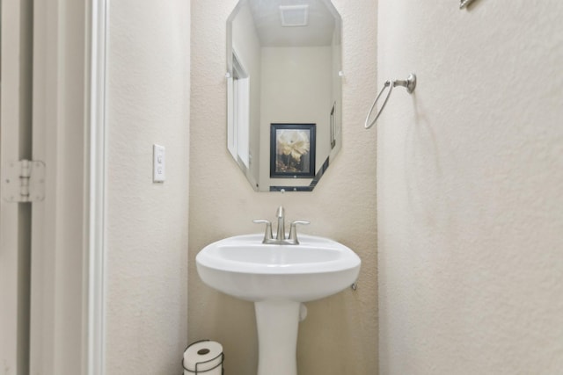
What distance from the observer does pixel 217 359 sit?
94cm

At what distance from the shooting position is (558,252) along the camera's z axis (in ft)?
1.11

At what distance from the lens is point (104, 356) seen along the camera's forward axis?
0.60 m

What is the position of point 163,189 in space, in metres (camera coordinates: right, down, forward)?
(-0.42, 0.01, 0.92)

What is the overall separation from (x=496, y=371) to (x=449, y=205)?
31cm

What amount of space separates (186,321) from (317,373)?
599mm

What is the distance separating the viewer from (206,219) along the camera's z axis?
3.76 ft

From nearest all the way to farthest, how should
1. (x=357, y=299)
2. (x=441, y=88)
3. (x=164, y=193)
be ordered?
(x=441, y=88)
(x=164, y=193)
(x=357, y=299)

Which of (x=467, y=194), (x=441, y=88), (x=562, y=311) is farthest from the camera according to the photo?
(x=441, y=88)

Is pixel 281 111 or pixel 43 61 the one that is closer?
pixel 43 61

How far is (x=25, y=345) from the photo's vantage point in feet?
1.82

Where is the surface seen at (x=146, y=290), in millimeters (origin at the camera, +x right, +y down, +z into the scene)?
(-417, 318, 809)

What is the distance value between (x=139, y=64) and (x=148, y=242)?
54 cm

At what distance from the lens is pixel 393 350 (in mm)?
926

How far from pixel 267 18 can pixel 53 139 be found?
99cm

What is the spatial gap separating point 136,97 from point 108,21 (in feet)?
0.63

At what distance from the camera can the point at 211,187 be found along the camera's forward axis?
45.3 inches

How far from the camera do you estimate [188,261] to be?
3.76ft

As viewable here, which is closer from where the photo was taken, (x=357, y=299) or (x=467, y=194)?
(x=467, y=194)

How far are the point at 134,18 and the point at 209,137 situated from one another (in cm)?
50

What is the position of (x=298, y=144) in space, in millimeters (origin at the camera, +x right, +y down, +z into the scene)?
(76, -191, 1163)

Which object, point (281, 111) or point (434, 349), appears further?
point (281, 111)

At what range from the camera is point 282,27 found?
116 cm
